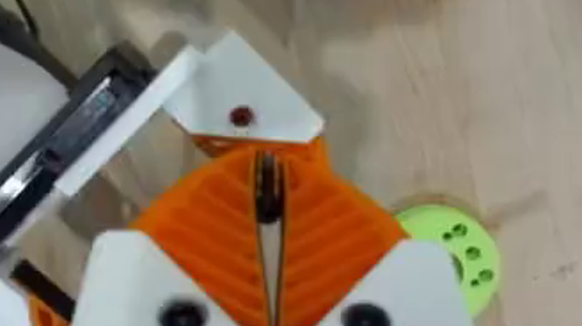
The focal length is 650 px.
Prompt: Which is the more distant of the spot at pixel (396, 303) and the spot at pixel (419, 126)?
Response: The spot at pixel (419, 126).

Prompt: quick q: the spot at pixel (57, 4) under 0.2 metres from the cam?
Response: No.

Prompt: Does the camera see the spot at pixel (433, 215) at a greater distance than the spot at pixel (2, 307)?
Response: Yes.

Prompt: For the spot at pixel (520, 257) and the spot at pixel (43, 300), whose distance to the camera is larger?
Response: The spot at pixel (520, 257).

Prompt: how far apart the spot at pixel (57, 4) and the spot at pixel (433, 215)
Response: Around 0.279 metres.

